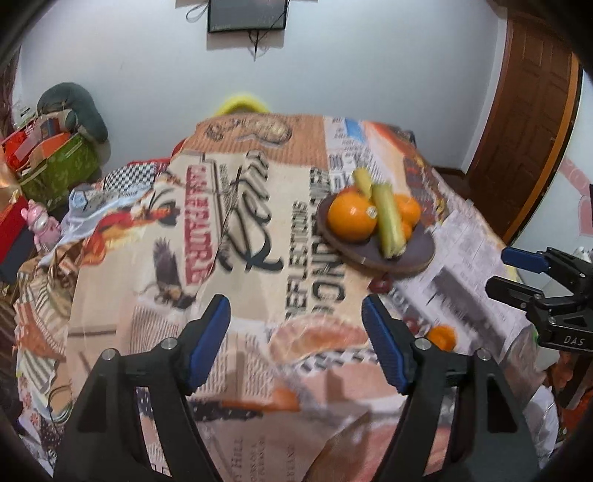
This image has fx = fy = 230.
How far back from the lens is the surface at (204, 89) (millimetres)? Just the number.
986
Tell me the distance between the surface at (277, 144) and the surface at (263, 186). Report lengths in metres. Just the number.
0.168
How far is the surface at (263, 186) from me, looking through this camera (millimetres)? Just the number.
386
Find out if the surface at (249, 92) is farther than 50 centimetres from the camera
yes
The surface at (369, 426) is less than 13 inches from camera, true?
yes
